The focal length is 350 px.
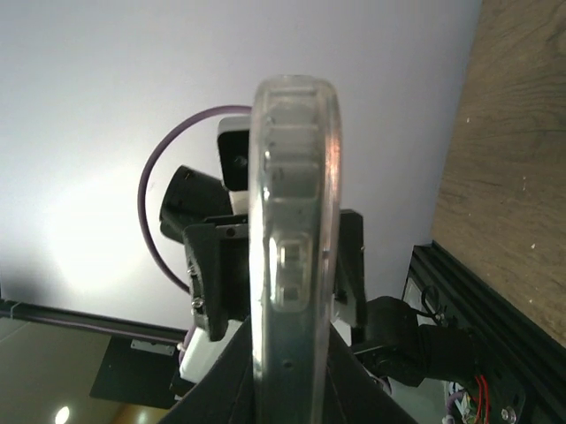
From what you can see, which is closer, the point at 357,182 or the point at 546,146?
the point at 546,146

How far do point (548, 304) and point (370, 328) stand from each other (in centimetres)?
17.5

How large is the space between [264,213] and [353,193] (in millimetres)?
652

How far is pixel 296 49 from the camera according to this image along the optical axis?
2.105ft

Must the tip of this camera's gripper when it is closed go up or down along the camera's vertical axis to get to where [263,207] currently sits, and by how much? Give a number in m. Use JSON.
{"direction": "up", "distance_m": 0.035}

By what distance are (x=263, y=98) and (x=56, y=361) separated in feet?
11.965

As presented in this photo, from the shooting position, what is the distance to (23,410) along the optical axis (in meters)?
2.637

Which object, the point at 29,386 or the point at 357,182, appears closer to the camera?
the point at 357,182

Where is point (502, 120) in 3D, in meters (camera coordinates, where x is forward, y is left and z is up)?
(0.436, -0.283, 0.117)

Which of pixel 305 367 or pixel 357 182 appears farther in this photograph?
pixel 357 182

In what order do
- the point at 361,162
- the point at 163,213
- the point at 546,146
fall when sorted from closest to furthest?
the point at 163,213 → the point at 546,146 → the point at 361,162

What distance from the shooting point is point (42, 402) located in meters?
2.783

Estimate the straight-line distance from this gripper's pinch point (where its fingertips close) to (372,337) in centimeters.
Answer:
33.1

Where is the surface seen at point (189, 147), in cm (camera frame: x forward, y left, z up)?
(68.0, 18.1, 12.8)

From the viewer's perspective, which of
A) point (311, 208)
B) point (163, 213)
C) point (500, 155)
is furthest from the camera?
point (500, 155)

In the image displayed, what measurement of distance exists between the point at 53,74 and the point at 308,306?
81.5cm

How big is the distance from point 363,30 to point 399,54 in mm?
80

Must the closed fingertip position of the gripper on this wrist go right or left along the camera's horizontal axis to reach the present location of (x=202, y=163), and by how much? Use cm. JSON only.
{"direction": "left", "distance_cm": 15.9}

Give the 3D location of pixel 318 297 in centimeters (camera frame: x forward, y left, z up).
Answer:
(6.3, -0.7, -1.6)

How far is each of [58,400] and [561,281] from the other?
3749mm

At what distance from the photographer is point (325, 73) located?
0.648 metres

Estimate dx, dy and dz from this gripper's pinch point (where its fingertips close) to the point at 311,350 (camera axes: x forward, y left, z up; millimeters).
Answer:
(-30, -4, 8)

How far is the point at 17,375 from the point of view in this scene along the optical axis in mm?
2571

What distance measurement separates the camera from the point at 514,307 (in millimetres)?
365

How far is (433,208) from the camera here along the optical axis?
2.245 feet

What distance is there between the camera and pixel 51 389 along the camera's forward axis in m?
2.867

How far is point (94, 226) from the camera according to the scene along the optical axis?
751mm
